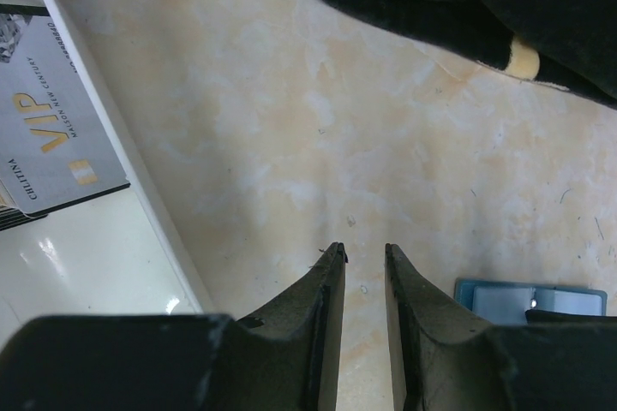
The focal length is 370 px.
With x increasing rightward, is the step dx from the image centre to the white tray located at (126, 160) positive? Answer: no
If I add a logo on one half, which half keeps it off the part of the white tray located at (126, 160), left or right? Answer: right
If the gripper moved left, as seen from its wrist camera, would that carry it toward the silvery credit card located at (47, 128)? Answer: yes
